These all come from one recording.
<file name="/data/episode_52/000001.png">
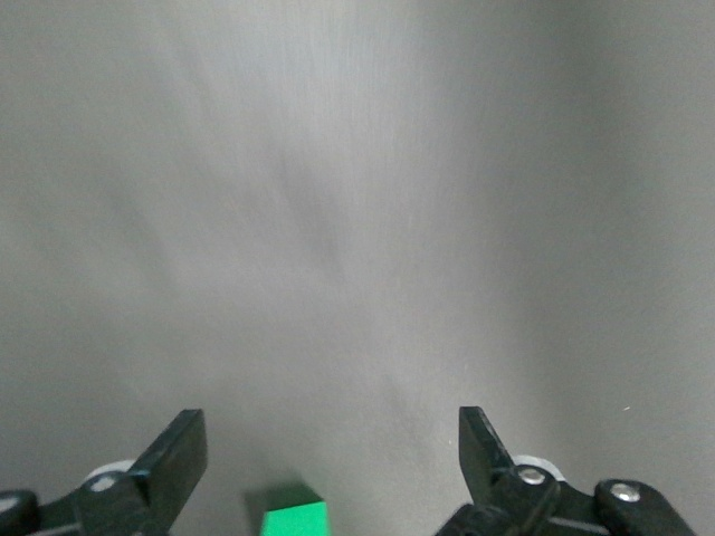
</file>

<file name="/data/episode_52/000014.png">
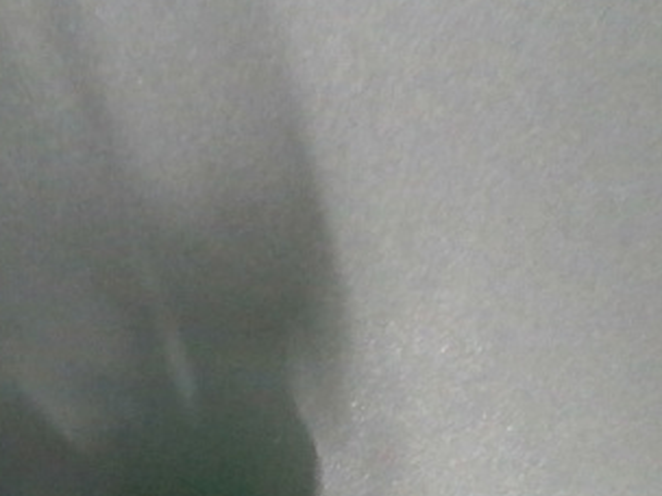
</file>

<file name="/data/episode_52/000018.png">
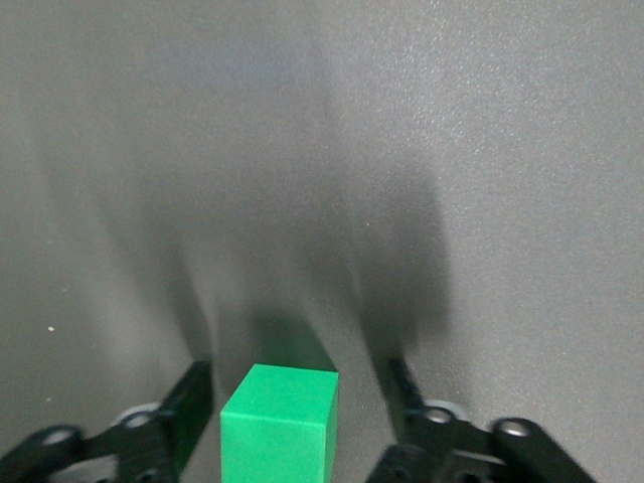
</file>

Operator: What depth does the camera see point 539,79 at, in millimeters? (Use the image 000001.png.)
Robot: 237 millimeters
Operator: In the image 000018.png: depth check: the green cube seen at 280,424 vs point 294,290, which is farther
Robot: point 294,290
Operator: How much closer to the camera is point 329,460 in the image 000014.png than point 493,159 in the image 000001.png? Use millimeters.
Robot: 76 millimeters
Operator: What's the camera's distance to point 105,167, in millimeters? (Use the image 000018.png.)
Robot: 151 millimeters
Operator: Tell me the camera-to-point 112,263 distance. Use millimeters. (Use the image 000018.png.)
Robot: 158 millimeters
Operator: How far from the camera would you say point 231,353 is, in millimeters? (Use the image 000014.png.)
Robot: 156 millimeters
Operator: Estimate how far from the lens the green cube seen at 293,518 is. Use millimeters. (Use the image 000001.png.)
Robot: 251 millimeters
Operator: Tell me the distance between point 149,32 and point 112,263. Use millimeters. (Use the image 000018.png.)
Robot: 89 millimeters
